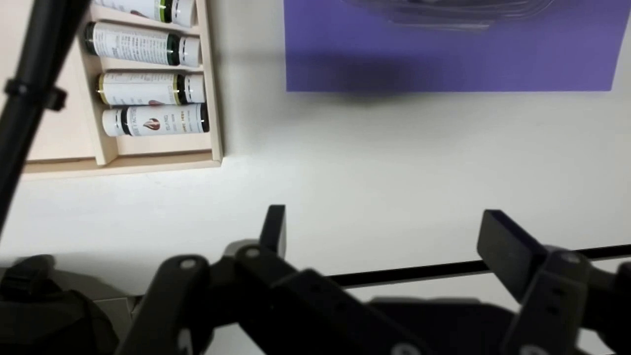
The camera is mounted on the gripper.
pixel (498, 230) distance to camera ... 0.144 meters
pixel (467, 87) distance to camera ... 0.338 meters
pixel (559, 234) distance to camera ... 0.418 meters
